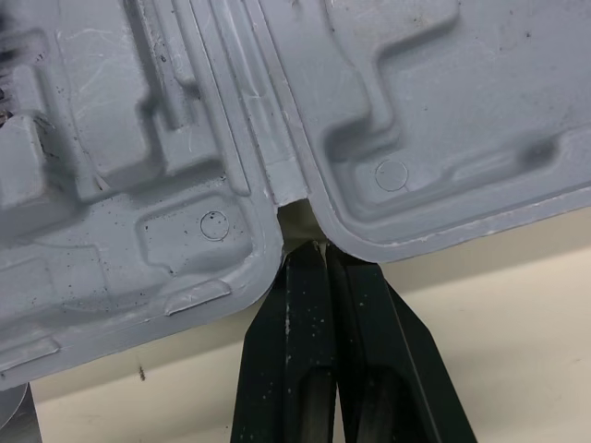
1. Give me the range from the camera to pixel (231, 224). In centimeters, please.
9.4 cm
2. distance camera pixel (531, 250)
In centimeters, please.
9.7 cm
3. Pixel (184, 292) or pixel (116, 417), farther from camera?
pixel (116, 417)
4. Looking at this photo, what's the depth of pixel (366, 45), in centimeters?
9.0 cm
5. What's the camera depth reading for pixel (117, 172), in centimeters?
9.1 cm
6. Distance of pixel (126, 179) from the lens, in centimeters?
9.3 cm
